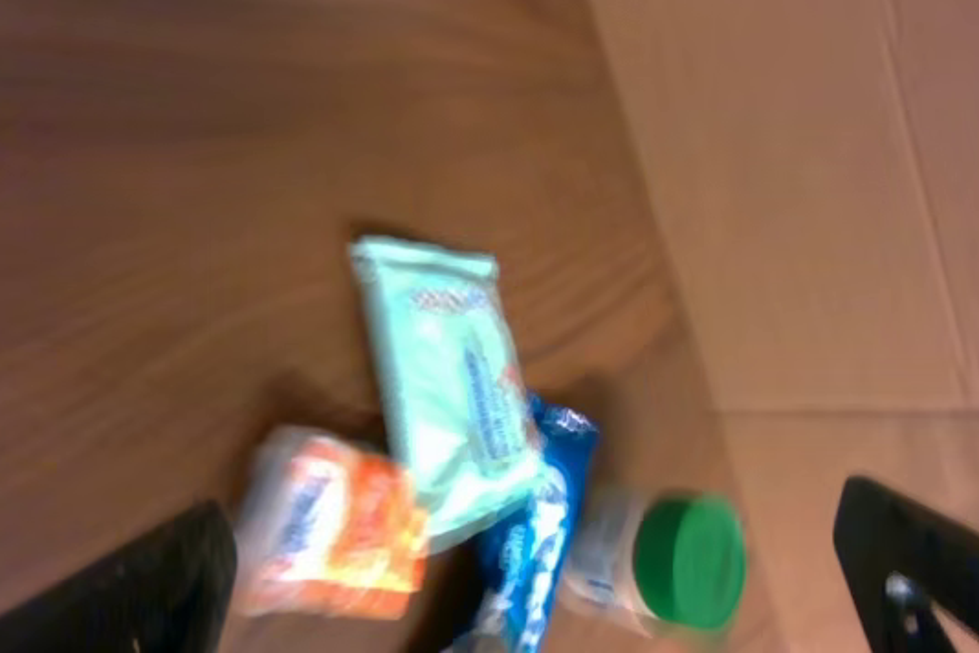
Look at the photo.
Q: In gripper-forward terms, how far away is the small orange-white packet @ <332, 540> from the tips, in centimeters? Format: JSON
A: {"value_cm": 9.7}
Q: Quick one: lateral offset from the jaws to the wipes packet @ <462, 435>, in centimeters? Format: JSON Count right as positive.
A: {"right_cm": -2.7}
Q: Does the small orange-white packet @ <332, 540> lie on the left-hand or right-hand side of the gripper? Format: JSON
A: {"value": "left"}
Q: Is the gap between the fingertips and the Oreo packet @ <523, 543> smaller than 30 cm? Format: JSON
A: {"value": true}
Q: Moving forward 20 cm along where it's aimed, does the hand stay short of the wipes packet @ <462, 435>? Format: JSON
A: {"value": false}
